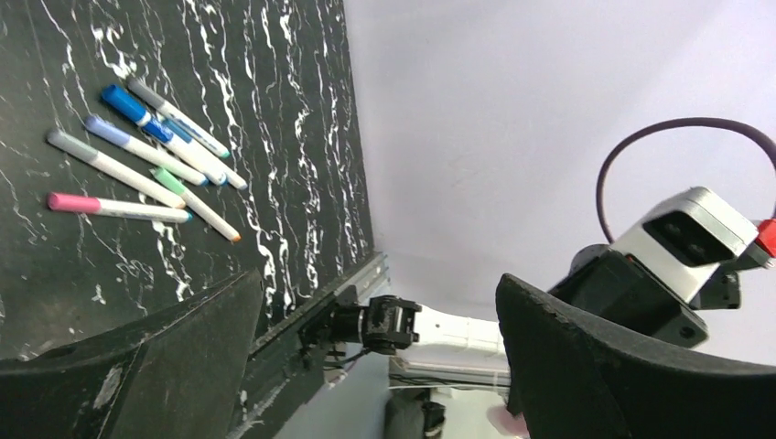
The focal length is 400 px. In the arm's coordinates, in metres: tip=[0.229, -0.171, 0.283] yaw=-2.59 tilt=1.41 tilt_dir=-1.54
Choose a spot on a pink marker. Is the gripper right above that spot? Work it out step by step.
Pink marker: pixel (63, 201)
Where the gripper would land: left of the image
Offset right in the image: about 0.049 m
Offset up in the image: about 0.055 m
Image right, in the arm's axes = (cos(yaw), sin(yaw)) = (cos(-2.59), sin(-2.59)) = (-0.852, -0.524)
Image up, in the arm's axes = (-sin(yaw), cos(yaw)) = (0.524, -0.852)
Move = offset right * image right + offset up * image up = 0.049 * (-0.852, -0.524) + 0.055 * (0.524, -0.852) = (-0.013, -0.073) m
Target = tip + move = (0.229, -0.171) + (-0.013, -0.073) = (0.216, -0.244) m
Length of the move = sqrt((-0.013)^2 + (-0.073)^2) = 0.074 m
Lined up (within 0.02 m)? 0.074 >= 0.02, so no
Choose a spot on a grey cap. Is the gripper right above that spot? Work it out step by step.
Grey cap: pixel (135, 86)
Where the gripper would land: left of the image
Offset right in the image: about 0.095 m
Offset up in the image: about 0.167 m
Image right, in the arm's axes = (cos(yaw), sin(yaw)) = (cos(-2.59), sin(-2.59)) = (-0.852, -0.524)
Image up, in the arm's axes = (-sin(yaw), cos(yaw)) = (0.524, -0.852)
Move = offset right * image right + offset up * image up = 0.095 * (-0.852, -0.524) + 0.167 * (0.524, -0.852) = (0.007, -0.192) m
Target = tip + move = (0.229, -0.171) + (0.007, -0.192) = (0.236, -0.363) m
Length of the move = sqrt(0.007^2 + (-0.192)^2) = 0.192 m
Lined up (within 0.02 m)? 0.192 >= 0.02, so no
